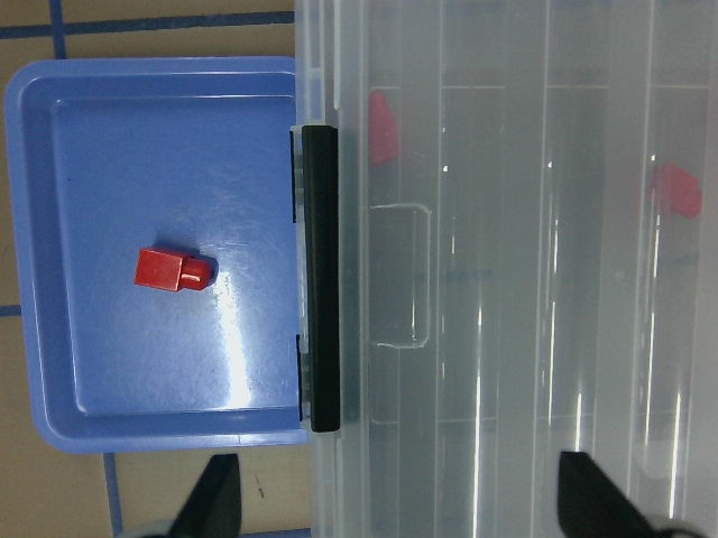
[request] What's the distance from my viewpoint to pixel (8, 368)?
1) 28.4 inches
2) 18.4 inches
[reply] 2)
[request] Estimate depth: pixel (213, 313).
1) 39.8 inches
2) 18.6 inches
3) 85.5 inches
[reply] 2)
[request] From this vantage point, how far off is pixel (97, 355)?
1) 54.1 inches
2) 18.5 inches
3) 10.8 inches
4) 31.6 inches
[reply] 2)
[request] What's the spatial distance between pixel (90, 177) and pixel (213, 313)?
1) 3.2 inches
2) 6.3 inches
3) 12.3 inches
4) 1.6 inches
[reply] 2)
